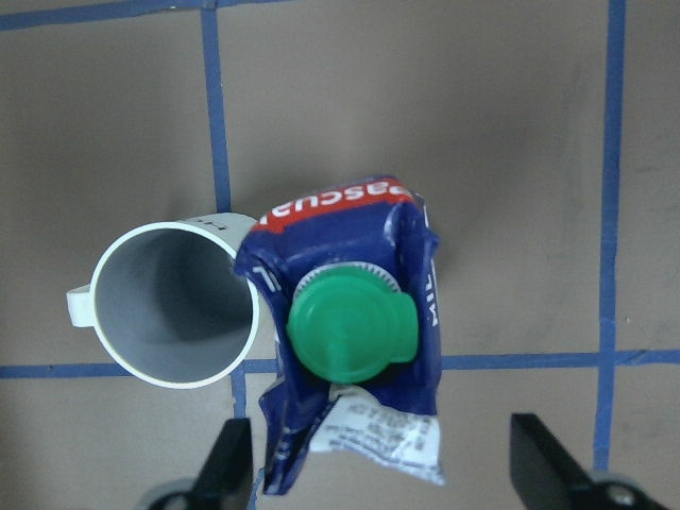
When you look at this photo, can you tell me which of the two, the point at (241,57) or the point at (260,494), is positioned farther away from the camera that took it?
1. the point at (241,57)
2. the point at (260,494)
2. the point at (260,494)
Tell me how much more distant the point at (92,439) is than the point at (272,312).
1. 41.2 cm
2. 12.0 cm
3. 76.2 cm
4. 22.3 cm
4. 22.3 cm
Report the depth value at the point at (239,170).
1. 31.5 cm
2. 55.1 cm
1. 31.5 cm
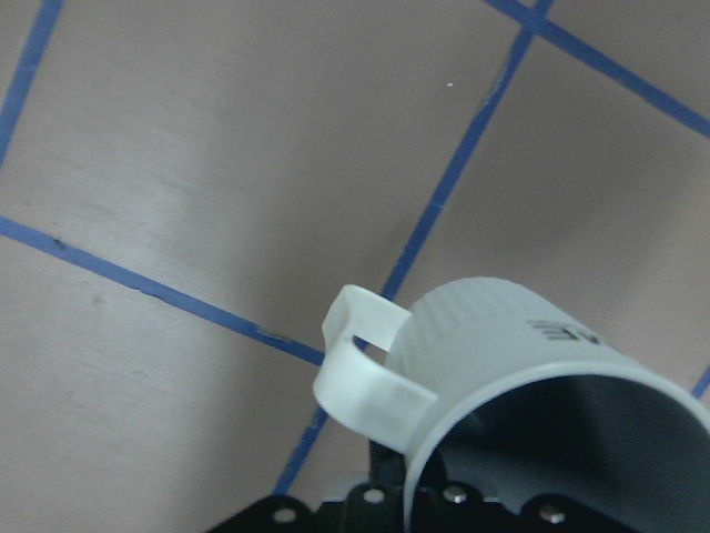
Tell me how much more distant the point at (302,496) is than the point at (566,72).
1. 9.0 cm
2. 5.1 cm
2. 5.1 cm
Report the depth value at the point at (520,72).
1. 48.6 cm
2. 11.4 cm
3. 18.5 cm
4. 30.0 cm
4. 30.0 cm
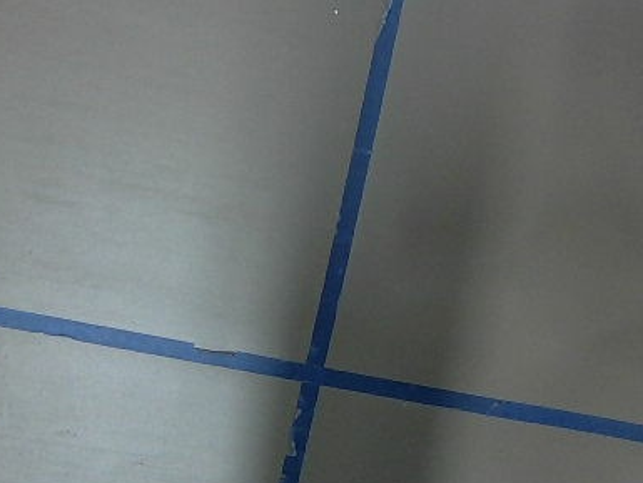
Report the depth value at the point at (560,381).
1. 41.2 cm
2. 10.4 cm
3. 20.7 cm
1. 41.2 cm
